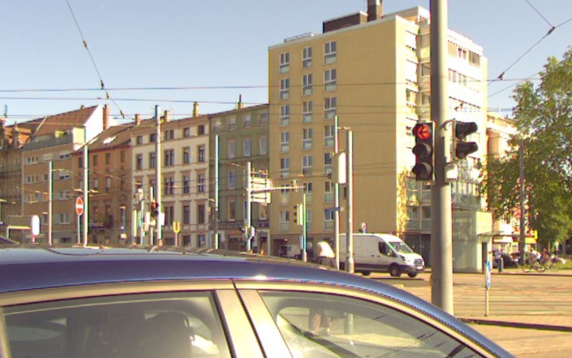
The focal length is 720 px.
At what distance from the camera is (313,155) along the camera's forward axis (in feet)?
245

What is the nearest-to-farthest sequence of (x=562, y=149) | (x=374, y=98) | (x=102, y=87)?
(x=102, y=87) → (x=562, y=149) → (x=374, y=98)

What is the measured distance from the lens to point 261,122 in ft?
261

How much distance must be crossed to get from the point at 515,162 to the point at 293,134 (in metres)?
23.2

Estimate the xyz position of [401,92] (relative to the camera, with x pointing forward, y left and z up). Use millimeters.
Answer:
(70812, -11014, 7905)

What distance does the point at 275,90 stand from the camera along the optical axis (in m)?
78.5

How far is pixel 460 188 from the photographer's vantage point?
76869 millimetres

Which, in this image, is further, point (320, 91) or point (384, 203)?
point (320, 91)

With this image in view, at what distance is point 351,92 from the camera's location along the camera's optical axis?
72.3 meters

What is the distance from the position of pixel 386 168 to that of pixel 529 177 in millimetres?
12750

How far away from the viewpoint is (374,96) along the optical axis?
231 ft

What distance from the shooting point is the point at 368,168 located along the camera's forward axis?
231ft

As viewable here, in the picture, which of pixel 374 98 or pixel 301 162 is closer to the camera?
pixel 374 98

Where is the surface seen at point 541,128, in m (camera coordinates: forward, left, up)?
(68.50, -23.43, 4.39)

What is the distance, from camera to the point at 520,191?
217 ft

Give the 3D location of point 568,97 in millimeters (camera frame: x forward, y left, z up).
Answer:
(68568, -25802, 7049)

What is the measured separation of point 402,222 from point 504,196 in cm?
949

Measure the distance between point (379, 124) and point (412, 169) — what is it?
60.2 meters

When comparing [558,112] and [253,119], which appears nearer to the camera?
[558,112]

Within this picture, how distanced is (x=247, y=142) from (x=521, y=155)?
94.4 feet

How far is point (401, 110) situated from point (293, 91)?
40.1 feet

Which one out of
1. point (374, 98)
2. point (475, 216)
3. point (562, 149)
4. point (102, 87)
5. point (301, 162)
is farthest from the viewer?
point (301, 162)

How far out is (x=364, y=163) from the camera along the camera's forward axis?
7078cm
